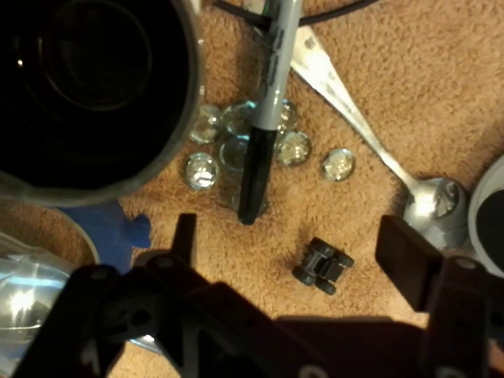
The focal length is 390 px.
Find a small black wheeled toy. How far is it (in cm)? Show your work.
Pixel: (322, 265)
Endpoints: (311, 285), (334, 247)
Span in the image = sqrt((334 - 311)^2 + (285 - 247)^2) = 44 px
Actual span: about 2.4 cm
Distance from the camera = focal length * actual span / span in the image = 390 * 2.4 / 44 = 21.3 cm
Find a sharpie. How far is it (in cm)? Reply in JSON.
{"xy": [275, 79], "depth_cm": 16.8}
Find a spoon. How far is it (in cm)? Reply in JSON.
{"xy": [354, 112], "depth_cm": 19.2}
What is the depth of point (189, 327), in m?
0.096
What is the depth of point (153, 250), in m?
0.207
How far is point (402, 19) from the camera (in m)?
0.180
